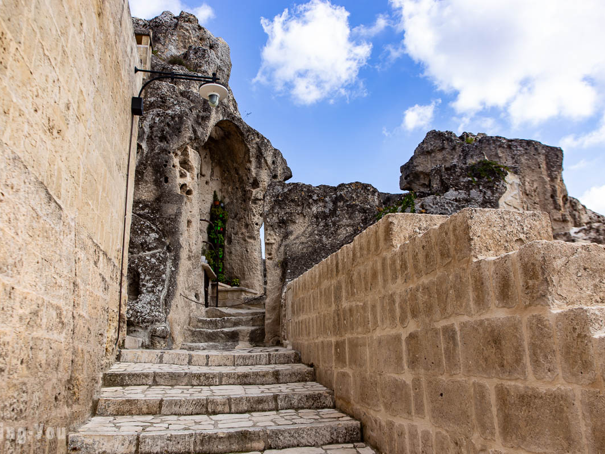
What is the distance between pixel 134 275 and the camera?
7.40 meters

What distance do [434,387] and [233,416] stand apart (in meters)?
2.04

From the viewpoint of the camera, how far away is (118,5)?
4388 mm

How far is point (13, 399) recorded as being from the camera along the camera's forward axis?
6.72 feet

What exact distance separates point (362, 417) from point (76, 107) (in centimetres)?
309

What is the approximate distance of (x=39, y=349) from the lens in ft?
7.76

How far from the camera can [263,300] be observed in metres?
10.7

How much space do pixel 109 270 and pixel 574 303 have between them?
3.88 meters

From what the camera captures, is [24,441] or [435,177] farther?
[435,177]

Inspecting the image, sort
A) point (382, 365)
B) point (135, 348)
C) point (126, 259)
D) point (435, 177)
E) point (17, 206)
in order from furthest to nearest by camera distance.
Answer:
point (435, 177), point (135, 348), point (126, 259), point (382, 365), point (17, 206)

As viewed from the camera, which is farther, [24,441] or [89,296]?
[89,296]

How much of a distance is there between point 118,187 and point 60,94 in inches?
79.5

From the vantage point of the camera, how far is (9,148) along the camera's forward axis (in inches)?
78.9

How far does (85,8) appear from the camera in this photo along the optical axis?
319 centimetres

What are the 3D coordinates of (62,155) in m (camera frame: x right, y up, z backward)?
(-1.52, 0.45, -2.77)

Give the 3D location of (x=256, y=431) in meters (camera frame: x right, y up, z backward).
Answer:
(-0.35, -1.52, -3.29)

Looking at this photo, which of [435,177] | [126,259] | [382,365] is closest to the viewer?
[382,365]

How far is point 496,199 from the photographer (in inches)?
287

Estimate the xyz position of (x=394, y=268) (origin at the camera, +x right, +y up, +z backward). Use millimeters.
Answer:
(600, -273, -2907)

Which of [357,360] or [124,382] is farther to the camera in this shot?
[124,382]

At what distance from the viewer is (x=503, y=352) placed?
179 centimetres

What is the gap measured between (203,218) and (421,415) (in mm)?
10028

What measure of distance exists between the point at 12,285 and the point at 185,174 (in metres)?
7.04
